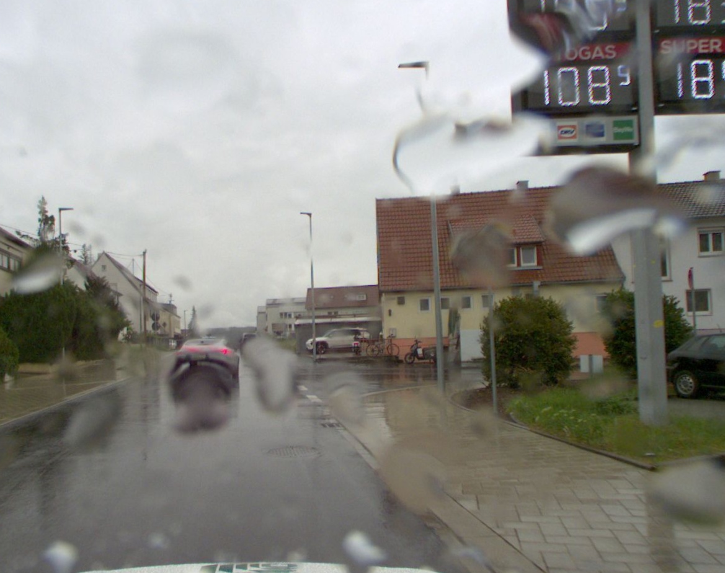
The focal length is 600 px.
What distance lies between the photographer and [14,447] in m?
23.9

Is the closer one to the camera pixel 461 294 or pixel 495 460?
pixel 495 460

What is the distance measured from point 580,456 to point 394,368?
69.7ft

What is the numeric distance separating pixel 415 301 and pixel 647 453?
86.7 ft

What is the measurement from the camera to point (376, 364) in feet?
105

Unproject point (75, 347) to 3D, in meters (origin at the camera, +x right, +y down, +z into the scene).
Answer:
(-14.71, 3.02, 28.34)

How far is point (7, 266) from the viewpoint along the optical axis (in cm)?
2889

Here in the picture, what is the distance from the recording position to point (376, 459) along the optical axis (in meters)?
7.33

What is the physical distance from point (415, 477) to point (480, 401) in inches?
263

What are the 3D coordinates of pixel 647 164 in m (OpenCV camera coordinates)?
(3.72, -1.59, 9.38)

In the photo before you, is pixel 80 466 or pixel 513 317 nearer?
pixel 80 466

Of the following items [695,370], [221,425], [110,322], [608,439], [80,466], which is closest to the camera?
[80,466]

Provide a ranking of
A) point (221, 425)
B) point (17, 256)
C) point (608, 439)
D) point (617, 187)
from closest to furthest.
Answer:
point (608, 439) → point (221, 425) → point (17, 256) → point (617, 187)

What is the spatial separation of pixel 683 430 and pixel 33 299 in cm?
2562

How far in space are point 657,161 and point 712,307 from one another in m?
27.2

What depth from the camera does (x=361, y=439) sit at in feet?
28.9

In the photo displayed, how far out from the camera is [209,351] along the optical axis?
19.7 metres

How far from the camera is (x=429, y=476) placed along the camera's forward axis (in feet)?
21.3

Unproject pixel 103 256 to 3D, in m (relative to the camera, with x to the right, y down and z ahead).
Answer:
(-33.46, -3.90, 72.68)

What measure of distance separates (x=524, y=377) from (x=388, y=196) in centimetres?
646

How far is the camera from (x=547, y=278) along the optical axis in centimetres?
3348

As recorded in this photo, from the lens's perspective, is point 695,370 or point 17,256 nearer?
point 695,370

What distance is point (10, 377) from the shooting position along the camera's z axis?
2066 centimetres
